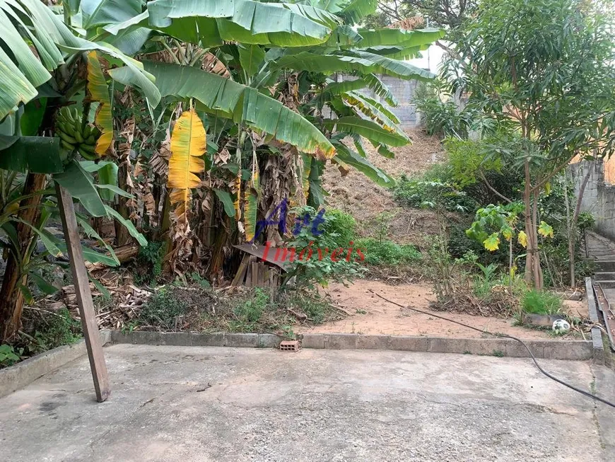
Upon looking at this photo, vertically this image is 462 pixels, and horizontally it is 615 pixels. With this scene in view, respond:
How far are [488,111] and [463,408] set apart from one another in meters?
5.64

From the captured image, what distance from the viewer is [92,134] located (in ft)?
11.8

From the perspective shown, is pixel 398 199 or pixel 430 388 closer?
pixel 430 388

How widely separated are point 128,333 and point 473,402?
4.47 m

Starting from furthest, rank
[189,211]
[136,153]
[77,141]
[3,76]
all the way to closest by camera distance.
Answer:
[136,153]
[189,211]
[77,141]
[3,76]

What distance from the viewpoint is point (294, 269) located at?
6.52 metres

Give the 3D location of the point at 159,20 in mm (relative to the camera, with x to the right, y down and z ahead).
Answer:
(-1251, -1773, 3799)

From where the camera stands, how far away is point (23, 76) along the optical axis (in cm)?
230

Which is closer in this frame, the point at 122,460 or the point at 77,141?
the point at 122,460

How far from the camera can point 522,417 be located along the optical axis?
342 cm

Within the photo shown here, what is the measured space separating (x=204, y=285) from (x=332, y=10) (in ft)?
14.5

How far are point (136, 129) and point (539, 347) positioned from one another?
6162 millimetres

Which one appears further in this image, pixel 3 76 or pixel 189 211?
pixel 189 211

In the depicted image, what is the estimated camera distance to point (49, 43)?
276cm

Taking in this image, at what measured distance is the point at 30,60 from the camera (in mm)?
2459

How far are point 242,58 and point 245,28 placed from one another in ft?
4.69

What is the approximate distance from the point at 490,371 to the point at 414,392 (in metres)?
1.16

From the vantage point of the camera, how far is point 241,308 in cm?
624

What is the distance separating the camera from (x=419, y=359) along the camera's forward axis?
5.09 meters

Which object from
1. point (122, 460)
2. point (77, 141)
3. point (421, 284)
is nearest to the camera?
point (122, 460)

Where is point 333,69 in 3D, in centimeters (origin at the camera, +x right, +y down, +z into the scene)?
(33, -209, 584)

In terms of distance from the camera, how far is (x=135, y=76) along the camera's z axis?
10.9ft

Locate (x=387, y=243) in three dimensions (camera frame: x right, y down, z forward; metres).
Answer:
(1.99, 0.30, 11.24)
